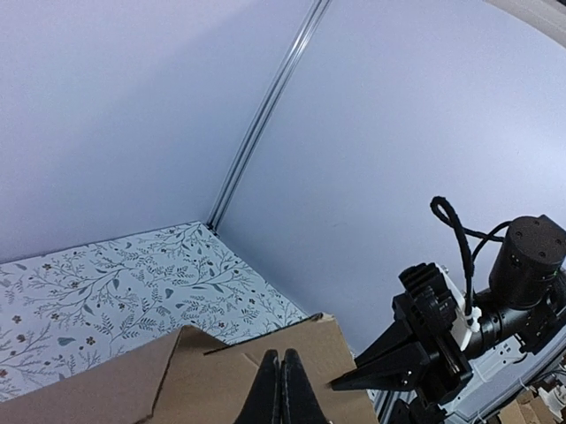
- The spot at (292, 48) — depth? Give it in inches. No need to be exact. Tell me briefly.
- 30 in, roughly.
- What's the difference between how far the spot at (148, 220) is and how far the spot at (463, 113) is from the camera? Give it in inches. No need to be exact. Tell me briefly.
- 6 in more distance.
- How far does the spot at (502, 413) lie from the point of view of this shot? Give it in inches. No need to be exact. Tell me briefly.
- 23 in or so.
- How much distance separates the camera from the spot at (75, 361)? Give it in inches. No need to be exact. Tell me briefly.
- 14 in from the camera.
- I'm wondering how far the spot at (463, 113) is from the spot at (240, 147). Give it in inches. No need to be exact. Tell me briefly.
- 24 in or so.
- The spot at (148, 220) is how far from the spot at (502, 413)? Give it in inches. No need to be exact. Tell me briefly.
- 47 in
